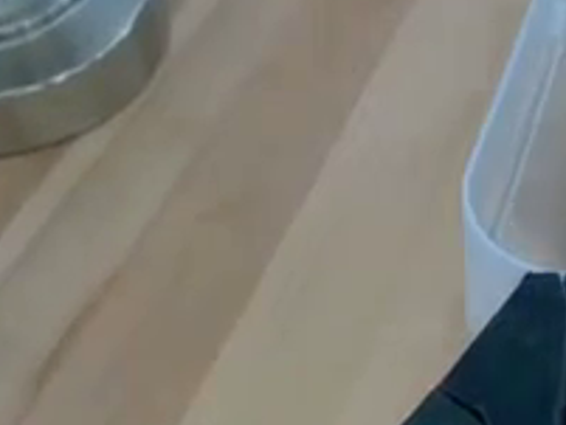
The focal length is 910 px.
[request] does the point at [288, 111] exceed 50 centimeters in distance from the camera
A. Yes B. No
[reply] B
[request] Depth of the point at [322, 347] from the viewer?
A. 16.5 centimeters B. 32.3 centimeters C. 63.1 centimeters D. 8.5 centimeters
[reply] B
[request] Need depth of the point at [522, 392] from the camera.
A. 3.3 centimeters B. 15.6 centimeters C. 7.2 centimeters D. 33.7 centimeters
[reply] C
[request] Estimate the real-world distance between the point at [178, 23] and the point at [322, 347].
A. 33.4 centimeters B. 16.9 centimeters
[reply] B
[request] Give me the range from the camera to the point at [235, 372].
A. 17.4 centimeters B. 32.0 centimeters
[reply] B
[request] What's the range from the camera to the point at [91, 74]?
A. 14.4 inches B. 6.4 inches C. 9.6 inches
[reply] A
